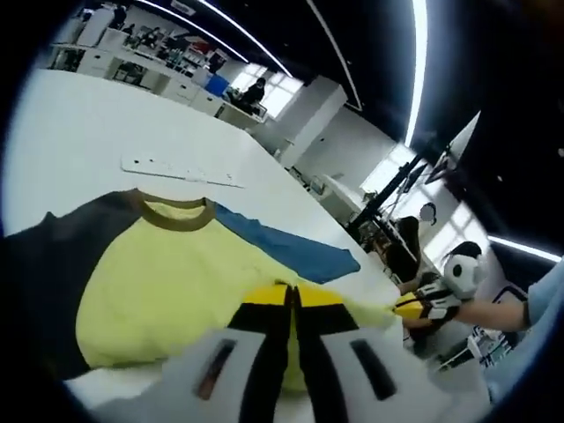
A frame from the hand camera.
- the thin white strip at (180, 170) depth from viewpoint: 0.31 m.
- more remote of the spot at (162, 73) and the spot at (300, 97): The spot at (300, 97).
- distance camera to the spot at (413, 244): 1.45 m.
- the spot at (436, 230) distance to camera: 3.66 m.
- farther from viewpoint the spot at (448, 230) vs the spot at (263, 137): The spot at (448, 230).
